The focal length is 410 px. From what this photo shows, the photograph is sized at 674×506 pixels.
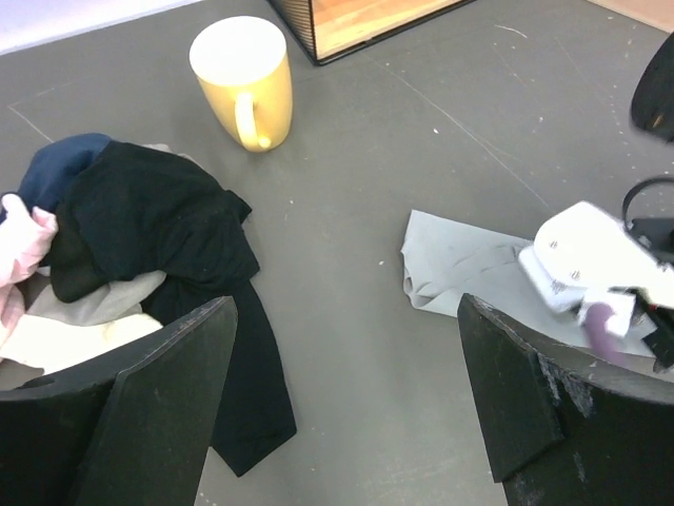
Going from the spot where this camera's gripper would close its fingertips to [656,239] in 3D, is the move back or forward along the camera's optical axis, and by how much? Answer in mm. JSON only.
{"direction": "forward", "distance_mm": 77}

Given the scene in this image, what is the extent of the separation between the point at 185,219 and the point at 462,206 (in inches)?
9.86

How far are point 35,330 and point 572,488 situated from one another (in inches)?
14.52

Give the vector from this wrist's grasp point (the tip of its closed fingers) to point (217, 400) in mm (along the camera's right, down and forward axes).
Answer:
(-40, 27, -20)

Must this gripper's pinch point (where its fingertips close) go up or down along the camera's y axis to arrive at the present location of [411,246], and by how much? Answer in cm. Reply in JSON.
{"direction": "up", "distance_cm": 2.6}

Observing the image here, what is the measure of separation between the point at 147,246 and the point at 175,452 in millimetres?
254

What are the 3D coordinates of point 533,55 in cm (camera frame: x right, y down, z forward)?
(21.9, -22.7, 46.7)

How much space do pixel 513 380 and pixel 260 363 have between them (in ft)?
0.868

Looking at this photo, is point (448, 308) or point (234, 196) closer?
point (448, 308)

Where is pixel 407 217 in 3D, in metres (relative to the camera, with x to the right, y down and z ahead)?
(0.061, -0.034, 0.391)

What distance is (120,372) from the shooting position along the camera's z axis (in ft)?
0.261

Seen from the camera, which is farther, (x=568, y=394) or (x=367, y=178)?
(x=367, y=178)

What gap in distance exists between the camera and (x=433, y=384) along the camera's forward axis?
13.05 inches

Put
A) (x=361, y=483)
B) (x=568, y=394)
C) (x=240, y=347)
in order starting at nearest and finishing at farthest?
1. (x=568, y=394)
2. (x=361, y=483)
3. (x=240, y=347)

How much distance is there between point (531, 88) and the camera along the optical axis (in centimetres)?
44.8

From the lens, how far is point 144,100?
45.8 centimetres

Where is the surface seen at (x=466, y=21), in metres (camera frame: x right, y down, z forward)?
(0.149, -0.279, 0.491)

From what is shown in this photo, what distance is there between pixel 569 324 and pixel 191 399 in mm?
332

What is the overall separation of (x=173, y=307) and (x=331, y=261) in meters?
0.142

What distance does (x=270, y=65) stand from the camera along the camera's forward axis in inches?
13.24

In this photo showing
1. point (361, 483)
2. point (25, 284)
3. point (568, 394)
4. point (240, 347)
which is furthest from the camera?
point (25, 284)

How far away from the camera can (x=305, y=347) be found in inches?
13.63

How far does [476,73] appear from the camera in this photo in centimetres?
45.8

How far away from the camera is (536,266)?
0.215 metres

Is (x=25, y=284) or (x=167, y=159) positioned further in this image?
(x=25, y=284)

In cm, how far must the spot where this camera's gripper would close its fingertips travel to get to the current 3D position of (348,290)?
21.6

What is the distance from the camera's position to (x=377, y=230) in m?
0.386
